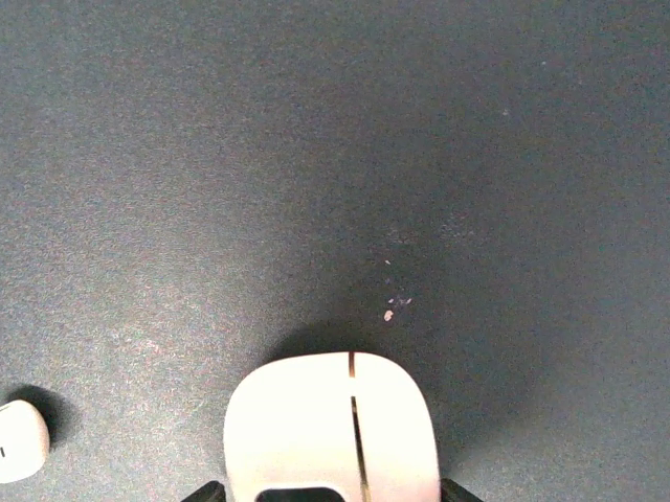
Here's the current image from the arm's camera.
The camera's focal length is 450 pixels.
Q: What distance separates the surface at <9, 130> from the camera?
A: 9.8 cm.
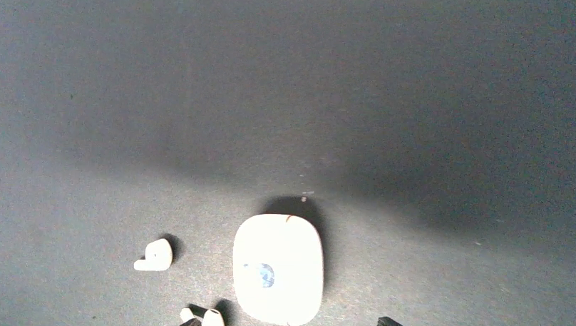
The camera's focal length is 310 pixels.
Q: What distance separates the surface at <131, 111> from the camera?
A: 19.8 cm.
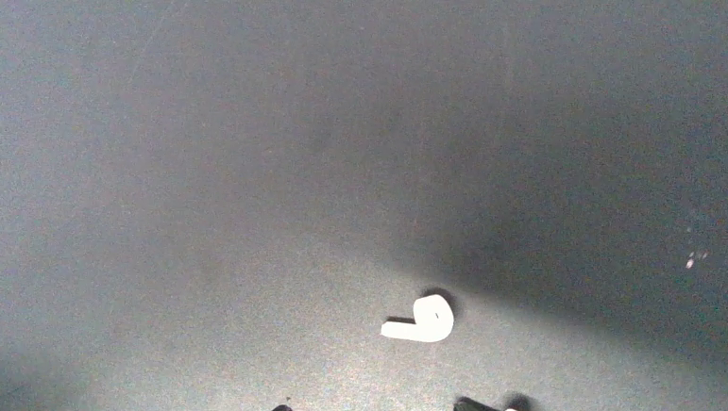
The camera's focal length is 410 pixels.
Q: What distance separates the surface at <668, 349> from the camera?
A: 14.9 cm.
